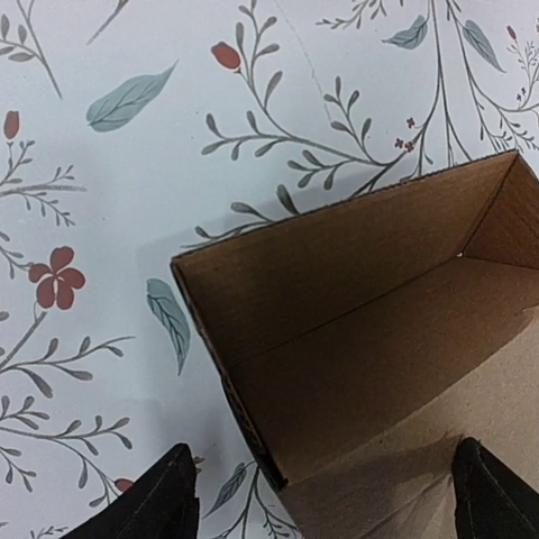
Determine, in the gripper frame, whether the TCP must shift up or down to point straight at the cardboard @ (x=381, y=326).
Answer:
up
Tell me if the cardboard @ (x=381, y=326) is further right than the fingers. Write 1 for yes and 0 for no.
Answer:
1
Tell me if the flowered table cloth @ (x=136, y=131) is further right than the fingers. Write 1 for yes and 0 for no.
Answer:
0
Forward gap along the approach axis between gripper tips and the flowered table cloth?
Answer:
45 millimeters
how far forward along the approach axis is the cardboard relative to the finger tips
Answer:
35 millimeters
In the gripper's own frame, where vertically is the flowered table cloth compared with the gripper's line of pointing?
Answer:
82 millimeters up
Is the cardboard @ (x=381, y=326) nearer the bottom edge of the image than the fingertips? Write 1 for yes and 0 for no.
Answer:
0
